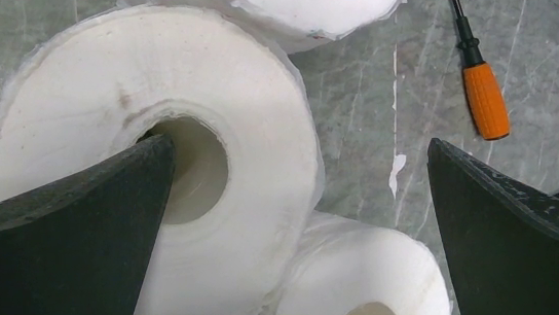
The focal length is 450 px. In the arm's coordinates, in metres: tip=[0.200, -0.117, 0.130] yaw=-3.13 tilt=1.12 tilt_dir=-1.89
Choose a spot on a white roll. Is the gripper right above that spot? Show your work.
White roll: pixel (159, 70)
Where the gripper would land: (270, 147)
Offset right in the picture ≈ -0.043 m
Offset up in the picture ≈ 0.024 m
Picture right, in the arm's axes = (cos(yaw), sin(yaw)) = (cos(-3.13), sin(-3.13)) = (-1.000, -0.012)
Picture up, in the arm's axes = (-sin(yaw), cos(yaw)) = (0.012, -1.000)
Move = offset right × picture right + offset up × picture up = -0.043 × (-1.000, -0.012) + 0.024 × (0.012, -1.000) = (0.043, -0.023) m
Target = tip + move = (0.200, -0.117) + (0.043, -0.023) = (0.243, -0.140) m
Length of the move = √(0.043² + (-0.023)²) = 0.049 m
Lined up (within 0.02 m)? 0.049 ≥ 0.02, so no
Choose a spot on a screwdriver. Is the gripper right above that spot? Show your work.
Screwdriver: pixel (483, 92)
Where the gripper would land: (270, 147)
Offset right in the picture ≈ 0.237 m
Offset up in the picture ≈ 0.049 m
Picture right, in the arm's axes = (cos(yaw), sin(yaw)) = (cos(-3.13), sin(-3.13)) = (-1.000, -0.012)
Picture up, in the arm's axes = (-sin(yaw), cos(yaw)) = (0.012, -1.000)
Move = offset right × picture right + offset up × picture up = 0.237 × (-1.000, -0.012) + 0.049 × (0.012, -1.000) = (-0.236, -0.052) m
Target = tip + move = (0.200, -0.117) + (-0.236, -0.052) = (-0.036, -0.169) m
Length of the move = √((-0.236)² + (-0.052)²) = 0.242 m
Lined up (within 0.02 m)? 0.242 ≥ 0.02, so no
